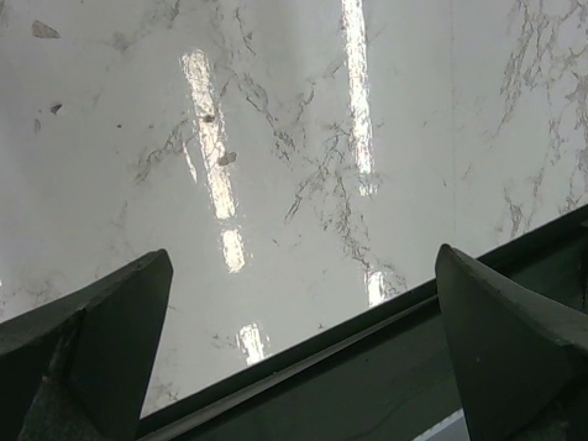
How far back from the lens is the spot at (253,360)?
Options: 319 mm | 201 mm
319 mm
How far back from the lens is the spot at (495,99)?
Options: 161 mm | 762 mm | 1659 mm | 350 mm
350 mm
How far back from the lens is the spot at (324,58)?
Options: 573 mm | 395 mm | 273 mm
273 mm
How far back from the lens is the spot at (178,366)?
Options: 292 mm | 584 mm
292 mm
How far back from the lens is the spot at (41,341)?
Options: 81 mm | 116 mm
81 mm
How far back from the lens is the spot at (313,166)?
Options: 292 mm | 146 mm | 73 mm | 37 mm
292 mm
